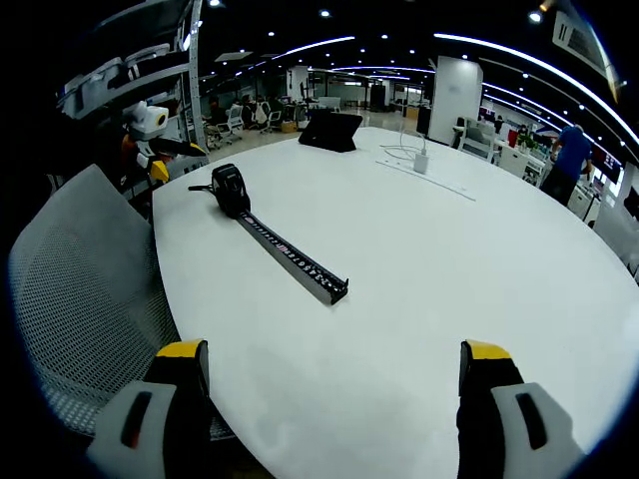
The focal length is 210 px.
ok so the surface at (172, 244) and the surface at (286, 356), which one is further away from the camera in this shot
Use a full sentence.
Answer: Depth comparison of the surface at (172, 244) and the surface at (286, 356): the farther is the surface at (172, 244).
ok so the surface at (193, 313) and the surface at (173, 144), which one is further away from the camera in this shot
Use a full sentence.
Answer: Depth comparison of the surface at (193, 313) and the surface at (173, 144): the farther is the surface at (173, 144).
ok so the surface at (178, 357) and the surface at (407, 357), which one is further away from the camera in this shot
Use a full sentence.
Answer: Depth comparison of the surface at (178, 357) and the surface at (407, 357): the farther is the surface at (407, 357).
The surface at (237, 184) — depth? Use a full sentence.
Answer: The distance between the lens and the surface at (237, 184) is 32.2 cm.
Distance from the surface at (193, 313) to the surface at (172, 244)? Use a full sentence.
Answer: The distance of the surface at (172, 244) from the surface at (193, 313) is about 16.6 cm.
